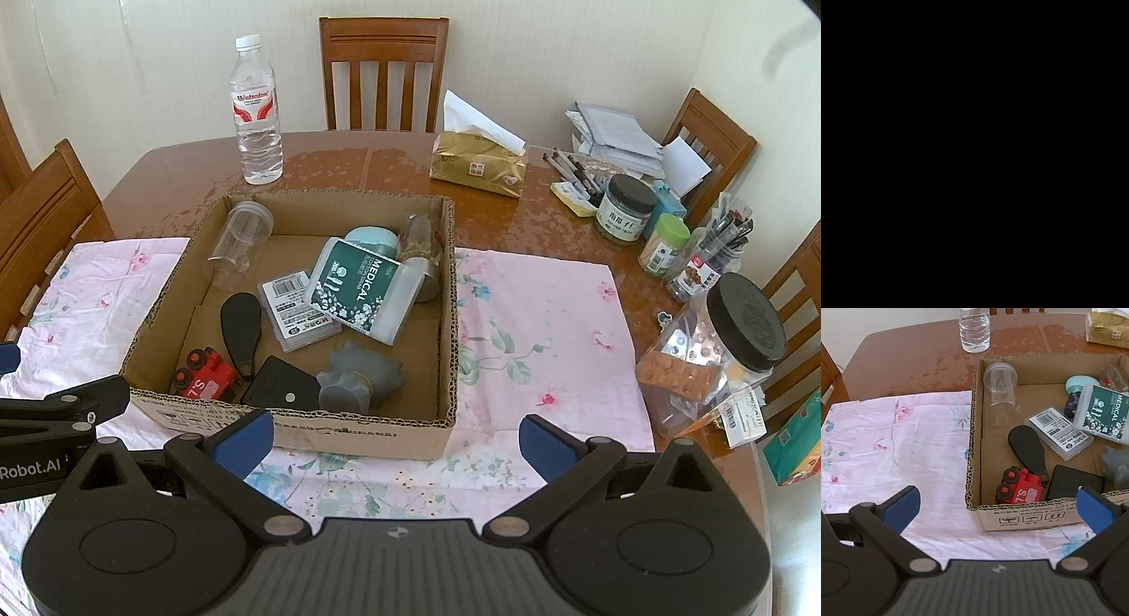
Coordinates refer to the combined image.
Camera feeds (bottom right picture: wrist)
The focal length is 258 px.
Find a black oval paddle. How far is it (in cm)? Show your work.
Location: (1029, 447)
Edges: (1019, 462), (1043, 447)
Apparent size = sqrt((1043 - 1019)**2 + (462 - 447)**2) = 28 px
True size ~ 3.7 cm
Distance from the camera = focal length * true size / apparent size = 258 * 3.7 / 28 = 34.1 cm
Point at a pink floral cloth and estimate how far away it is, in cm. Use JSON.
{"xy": [881, 445], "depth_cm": 38.0}
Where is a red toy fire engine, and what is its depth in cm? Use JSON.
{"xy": [1021, 490], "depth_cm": 28.0}
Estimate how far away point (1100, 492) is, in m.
0.291
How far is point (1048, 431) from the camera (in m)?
0.345
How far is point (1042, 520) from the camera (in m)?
0.261
